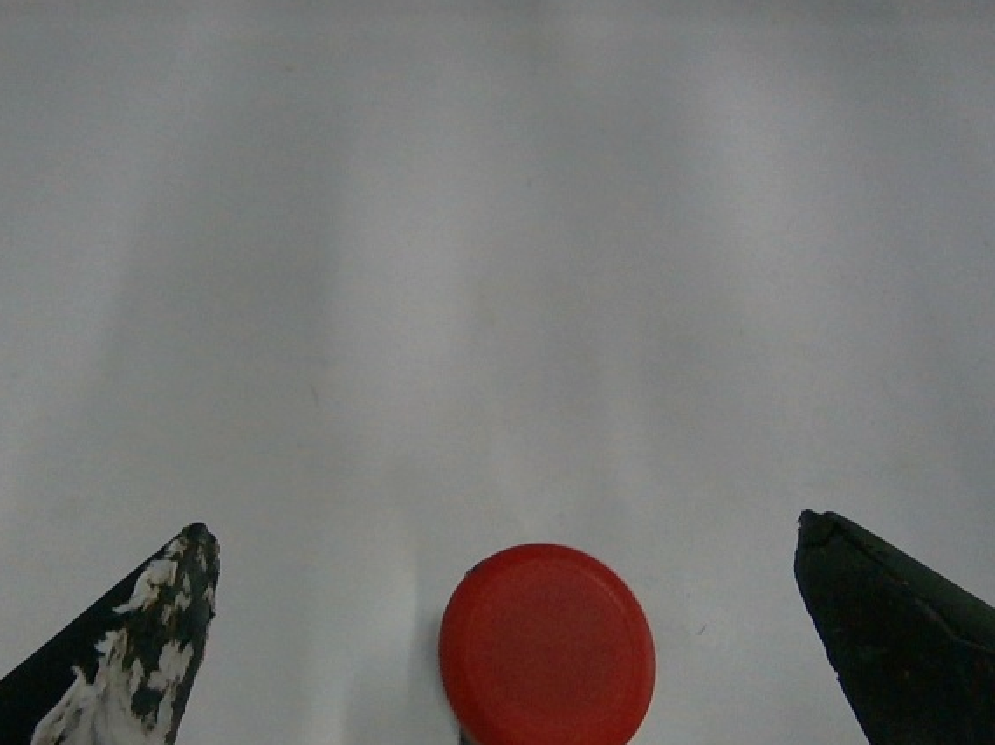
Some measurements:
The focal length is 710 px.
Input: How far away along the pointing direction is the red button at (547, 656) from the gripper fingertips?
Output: 0.9 cm
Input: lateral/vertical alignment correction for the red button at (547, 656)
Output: 0.9 cm to the right / 3.6 cm down
